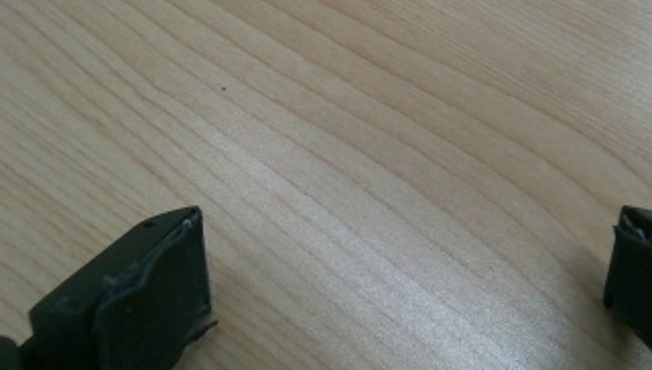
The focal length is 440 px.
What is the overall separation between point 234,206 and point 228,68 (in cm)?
4.7

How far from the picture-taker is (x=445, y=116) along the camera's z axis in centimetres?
12.0

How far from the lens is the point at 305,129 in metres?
0.12

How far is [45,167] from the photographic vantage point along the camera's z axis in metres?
0.12

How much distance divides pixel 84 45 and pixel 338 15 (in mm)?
80

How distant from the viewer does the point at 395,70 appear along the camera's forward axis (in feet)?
0.43

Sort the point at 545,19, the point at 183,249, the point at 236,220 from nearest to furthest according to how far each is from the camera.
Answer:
the point at 183,249 < the point at 236,220 < the point at 545,19

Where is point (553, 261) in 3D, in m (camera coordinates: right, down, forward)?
(0.053, 0.018, 0.098)

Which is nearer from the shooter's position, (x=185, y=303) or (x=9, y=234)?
(x=185, y=303)

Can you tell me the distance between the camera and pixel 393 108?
12.3cm

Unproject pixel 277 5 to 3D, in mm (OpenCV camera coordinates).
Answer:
(-15, -58, 148)

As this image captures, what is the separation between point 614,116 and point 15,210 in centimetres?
16.0

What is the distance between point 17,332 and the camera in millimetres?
103

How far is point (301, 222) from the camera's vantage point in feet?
0.36

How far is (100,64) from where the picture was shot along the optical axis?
14.1cm

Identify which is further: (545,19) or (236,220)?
(545,19)

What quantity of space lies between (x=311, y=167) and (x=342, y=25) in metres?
0.05

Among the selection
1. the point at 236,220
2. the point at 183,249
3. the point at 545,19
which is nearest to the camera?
the point at 183,249

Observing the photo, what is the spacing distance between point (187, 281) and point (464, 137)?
3.06 inches

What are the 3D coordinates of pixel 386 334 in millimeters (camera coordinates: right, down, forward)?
(13, 32, 94)

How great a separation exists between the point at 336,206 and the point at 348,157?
0.57 inches

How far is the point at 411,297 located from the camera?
0.10 meters

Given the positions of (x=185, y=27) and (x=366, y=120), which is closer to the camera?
(x=366, y=120)
